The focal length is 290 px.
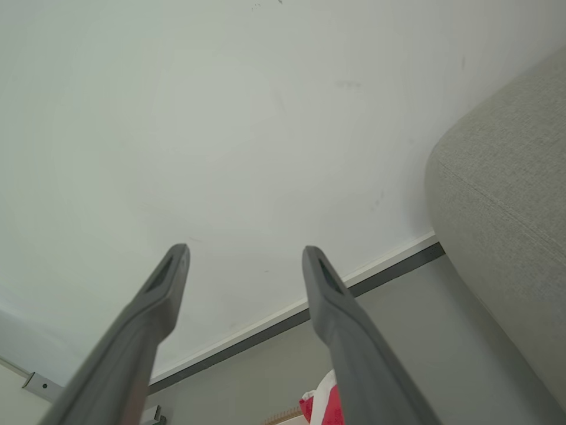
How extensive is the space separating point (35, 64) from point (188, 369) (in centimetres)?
87.1

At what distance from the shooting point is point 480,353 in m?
0.496

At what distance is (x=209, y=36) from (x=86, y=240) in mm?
513

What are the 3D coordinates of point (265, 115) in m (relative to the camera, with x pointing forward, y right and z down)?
(0.520, -0.035, -0.171)

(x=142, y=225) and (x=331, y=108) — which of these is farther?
(x=142, y=225)

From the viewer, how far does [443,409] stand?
45.2 cm

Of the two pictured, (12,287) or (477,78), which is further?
(12,287)

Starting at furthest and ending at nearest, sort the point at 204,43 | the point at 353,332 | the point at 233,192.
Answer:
the point at 233,192
the point at 204,43
the point at 353,332

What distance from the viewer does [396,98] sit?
1.714 ft

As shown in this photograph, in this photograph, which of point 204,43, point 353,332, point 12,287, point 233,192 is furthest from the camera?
point 12,287

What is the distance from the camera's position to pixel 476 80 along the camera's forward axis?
517 millimetres

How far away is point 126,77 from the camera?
47.5 centimetres

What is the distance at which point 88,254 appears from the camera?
63.8 centimetres

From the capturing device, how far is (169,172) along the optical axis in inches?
21.92

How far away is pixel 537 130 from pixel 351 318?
0.330m

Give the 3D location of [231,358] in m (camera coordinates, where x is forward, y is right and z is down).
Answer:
(0.829, -0.159, 0.445)

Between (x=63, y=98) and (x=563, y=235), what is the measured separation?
2.278 ft

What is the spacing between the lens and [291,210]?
0.612m

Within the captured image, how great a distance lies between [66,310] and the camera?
2.382ft

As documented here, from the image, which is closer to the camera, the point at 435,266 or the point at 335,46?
the point at 335,46

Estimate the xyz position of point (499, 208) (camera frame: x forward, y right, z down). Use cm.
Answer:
(29.6, 20.6, -0.4)

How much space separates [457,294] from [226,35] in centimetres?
63.6

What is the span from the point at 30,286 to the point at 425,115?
1015 millimetres
